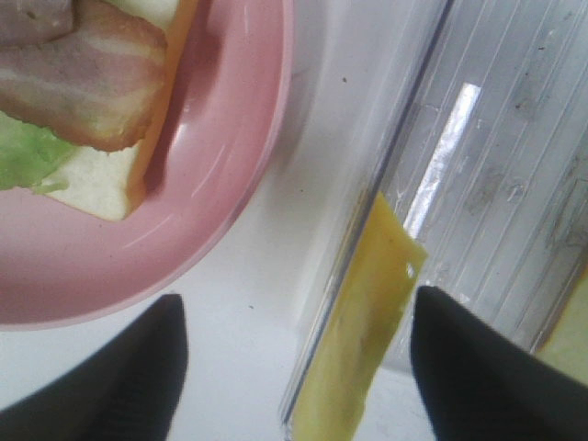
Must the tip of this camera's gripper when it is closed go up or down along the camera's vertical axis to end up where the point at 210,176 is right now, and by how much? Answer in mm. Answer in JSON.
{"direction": "up", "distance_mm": 41}

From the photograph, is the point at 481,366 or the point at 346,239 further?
the point at 346,239

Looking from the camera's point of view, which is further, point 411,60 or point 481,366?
point 411,60

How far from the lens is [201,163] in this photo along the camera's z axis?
0.551ft

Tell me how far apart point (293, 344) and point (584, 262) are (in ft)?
0.400

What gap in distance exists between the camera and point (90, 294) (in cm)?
16.9

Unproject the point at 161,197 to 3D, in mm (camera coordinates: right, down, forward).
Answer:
(-50, -2, 173)

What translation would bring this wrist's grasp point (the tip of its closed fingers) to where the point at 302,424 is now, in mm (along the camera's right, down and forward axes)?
(2, 35, 18)

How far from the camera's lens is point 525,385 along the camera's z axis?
0.077 meters

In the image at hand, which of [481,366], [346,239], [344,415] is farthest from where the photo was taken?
[346,239]

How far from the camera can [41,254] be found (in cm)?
17.7

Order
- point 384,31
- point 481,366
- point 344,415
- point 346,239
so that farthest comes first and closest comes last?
point 346,239
point 384,31
point 344,415
point 481,366

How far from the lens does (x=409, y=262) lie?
10.3cm

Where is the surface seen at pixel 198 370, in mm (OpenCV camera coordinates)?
(-41, 72, 200)

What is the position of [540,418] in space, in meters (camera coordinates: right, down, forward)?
(0.038, 0.034, 0.072)

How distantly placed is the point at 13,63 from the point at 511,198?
0.572ft

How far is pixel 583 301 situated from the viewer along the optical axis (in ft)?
0.588

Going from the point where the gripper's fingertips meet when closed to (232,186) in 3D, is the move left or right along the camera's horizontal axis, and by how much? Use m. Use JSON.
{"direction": "left", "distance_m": 0.021}

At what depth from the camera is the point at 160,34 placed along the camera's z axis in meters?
0.131

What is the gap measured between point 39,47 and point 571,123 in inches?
7.03

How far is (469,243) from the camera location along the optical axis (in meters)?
0.183

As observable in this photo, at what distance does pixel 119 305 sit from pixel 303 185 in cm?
8.0

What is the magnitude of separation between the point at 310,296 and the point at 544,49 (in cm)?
12.7

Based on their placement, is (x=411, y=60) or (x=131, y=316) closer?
(x=131, y=316)

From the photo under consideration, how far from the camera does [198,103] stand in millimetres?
161

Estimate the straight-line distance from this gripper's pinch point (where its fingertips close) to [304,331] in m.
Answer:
0.078
